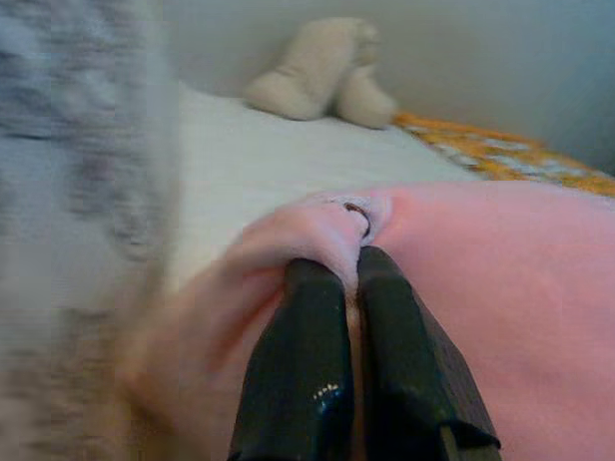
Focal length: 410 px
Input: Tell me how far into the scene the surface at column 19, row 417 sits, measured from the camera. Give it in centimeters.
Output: about 17.7 centimeters
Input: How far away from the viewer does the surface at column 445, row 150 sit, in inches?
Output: about 48.1 inches
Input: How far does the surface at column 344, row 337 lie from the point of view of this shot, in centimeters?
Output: about 6.6 centimeters
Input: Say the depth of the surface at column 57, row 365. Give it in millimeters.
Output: about 208 millimeters
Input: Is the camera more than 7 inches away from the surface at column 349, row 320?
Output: no
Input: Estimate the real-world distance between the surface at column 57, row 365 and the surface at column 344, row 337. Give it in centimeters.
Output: about 20.1 centimeters
